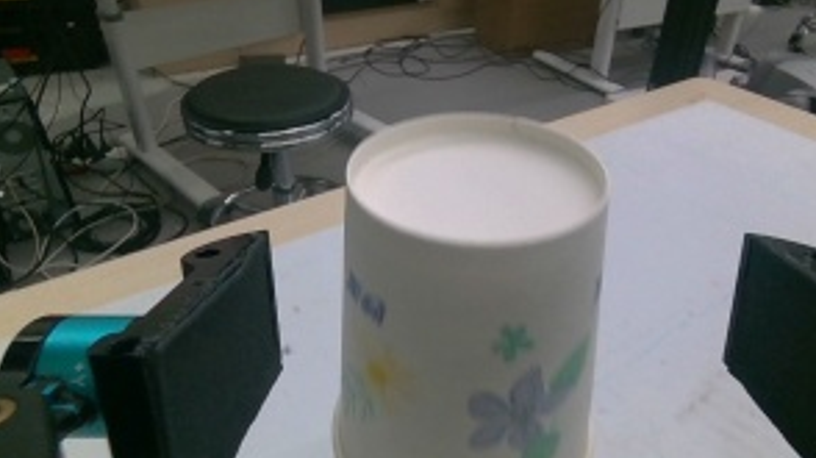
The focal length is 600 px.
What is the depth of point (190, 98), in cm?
111.5
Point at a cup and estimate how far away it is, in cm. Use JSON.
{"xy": [476, 187], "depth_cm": 11.4}
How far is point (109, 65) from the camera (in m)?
2.365
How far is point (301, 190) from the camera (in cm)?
133.2
